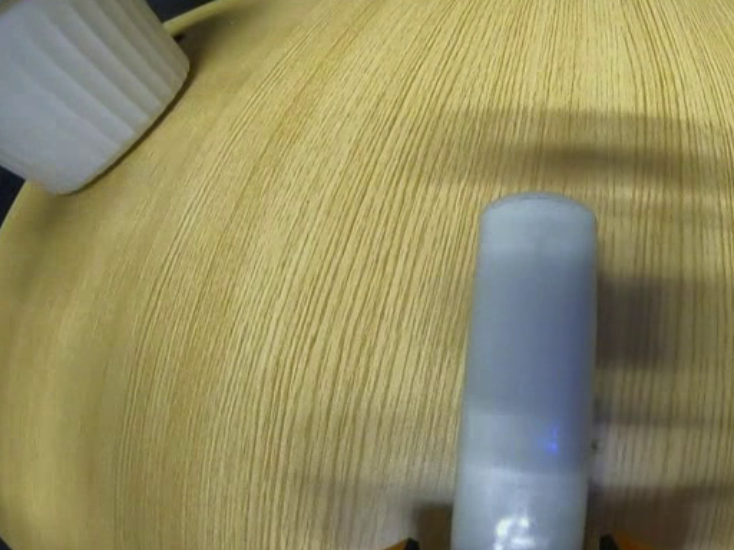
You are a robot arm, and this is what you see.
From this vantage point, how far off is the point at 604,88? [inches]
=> I'd say 6.8 in.
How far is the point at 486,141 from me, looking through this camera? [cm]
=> Depth: 17.8 cm.
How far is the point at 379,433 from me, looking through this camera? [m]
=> 0.149 m, roughly.
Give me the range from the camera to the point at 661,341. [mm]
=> The point at 661,341 sits about 125 mm away.
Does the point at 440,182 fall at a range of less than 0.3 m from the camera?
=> Yes
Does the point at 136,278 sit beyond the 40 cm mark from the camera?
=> No
